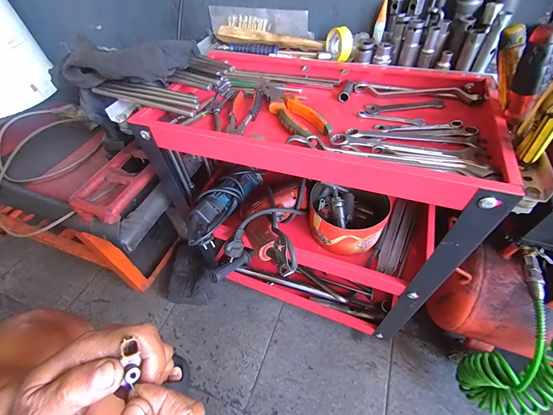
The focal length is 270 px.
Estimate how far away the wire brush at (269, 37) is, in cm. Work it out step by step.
Edges: (215, 33), (323, 45)
Actual size across the view: about 21.6 cm
Size in pixels = sqrt((323 - 215)^2 + (45 - 33)^2) = 109 px
Distance from the camera = focal length * actual size / size in pixels = 270 * 21.6 / 109 = 53.5 cm
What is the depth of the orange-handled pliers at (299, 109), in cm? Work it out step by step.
Edges: (260, 85), (331, 134)
Actual size across the view: about 13.9 cm
Size in pixels = sqrt((331 - 260)^2 + (134 - 85)^2) = 86 px
Distance from the camera = focal length * actual size / size in pixels = 270 * 13.9 / 86 = 43.6 cm
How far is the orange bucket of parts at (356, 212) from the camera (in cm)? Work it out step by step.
Edges: (308, 215), (390, 215)
Actual size across the view: about 16.5 cm
Size in pixels = 390 - 308 = 82 px
Distance from the camera = focal length * actual size / size in pixels = 270 * 16.5 / 82 = 54.3 cm
